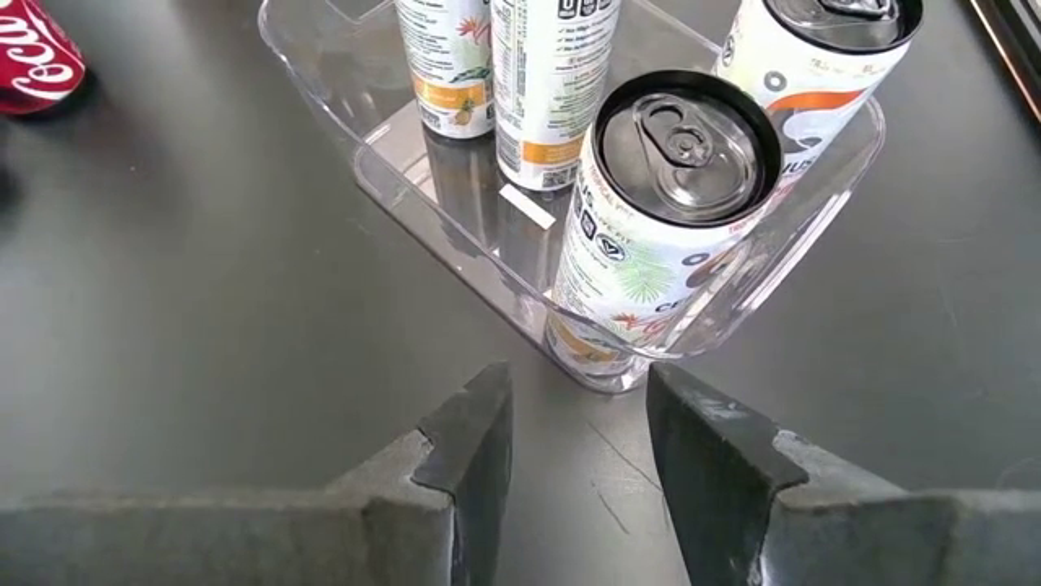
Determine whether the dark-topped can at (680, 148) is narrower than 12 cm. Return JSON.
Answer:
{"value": true}
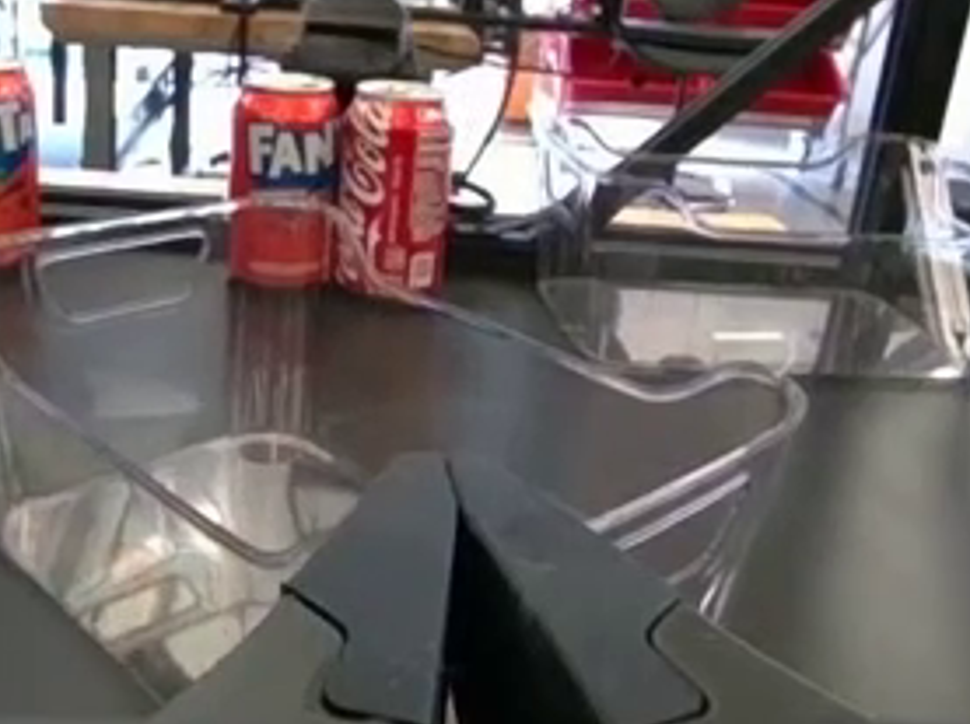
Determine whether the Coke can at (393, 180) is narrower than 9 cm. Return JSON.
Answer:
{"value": true}
